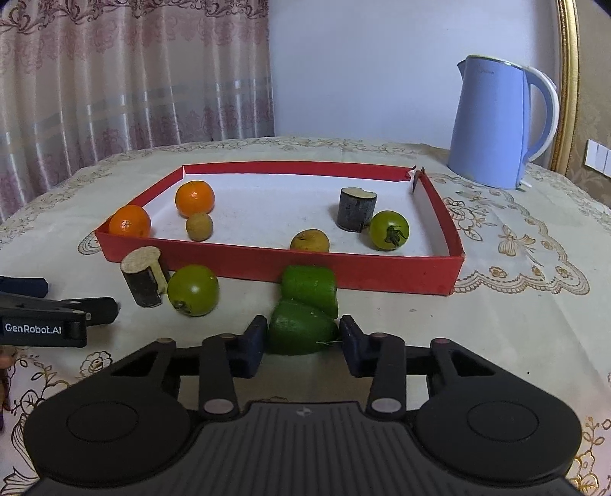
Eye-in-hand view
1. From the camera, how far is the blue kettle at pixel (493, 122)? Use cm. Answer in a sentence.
The estimated depth of the blue kettle at pixel (493, 122) from the camera is 35.7 centimeters.
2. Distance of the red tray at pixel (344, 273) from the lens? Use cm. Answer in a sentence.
The scene depth at the red tray at pixel (344, 273) is 18.9 centimeters.
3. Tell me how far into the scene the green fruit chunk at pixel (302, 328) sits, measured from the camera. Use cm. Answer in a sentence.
From the viewpoint of this photo, the green fruit chunk at pixel (302, 328) is 14.2 centimeters away.
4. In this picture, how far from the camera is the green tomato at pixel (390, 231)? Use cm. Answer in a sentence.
From the viewpoint of this photo, the green tomato at pixel (390, 231) is 22.1 centimeters away.
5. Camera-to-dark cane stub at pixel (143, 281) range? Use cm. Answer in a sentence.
Measured from the camera, the dark cane stub at pixel (143, 281) is 17.5 centimeters away.
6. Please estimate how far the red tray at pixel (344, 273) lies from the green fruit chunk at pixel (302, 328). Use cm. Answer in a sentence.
A straight line from the red tray at pixel (344, 273) to the green fruit chunk at pixel (302, 328) would be 6.0 centimeters long.
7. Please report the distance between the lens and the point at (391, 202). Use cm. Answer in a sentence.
The picture puts the point at (391, 202) at a depth of 31.5 centimeters.
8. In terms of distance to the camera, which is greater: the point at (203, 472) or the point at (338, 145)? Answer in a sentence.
As for the point at (203, 472) and the point at (338, 145), the farther away is the point at (338, 145).
